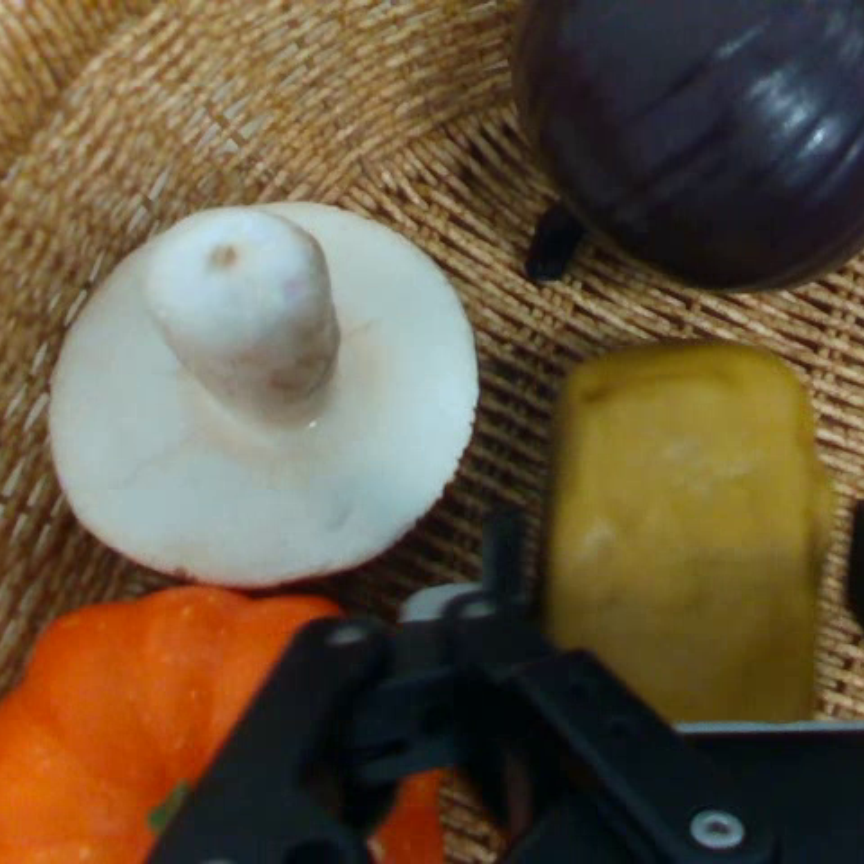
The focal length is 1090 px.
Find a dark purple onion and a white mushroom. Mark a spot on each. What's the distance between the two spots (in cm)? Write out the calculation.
Dark purple onion: at (728, 126), depth ≈ 17.8 cm
White mushroom: at (261, 398), depth ≈ 18.0 cm
Offset in the image plane ≈ 8.8 cm
Depth offset = 18.0 - 17.8 = 0.2 cm
Total distance = √(offset in the image plane² + depth offset²) = √(8.8² + 0.2²) = 8.8 cm
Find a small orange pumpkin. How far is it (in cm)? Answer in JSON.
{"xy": [99, 722], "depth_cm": 17.6}
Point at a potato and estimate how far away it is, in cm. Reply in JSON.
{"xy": [683, 513], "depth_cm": 18.2}
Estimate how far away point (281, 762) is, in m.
0.11
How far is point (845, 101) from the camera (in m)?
0.18
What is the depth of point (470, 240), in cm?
25.0
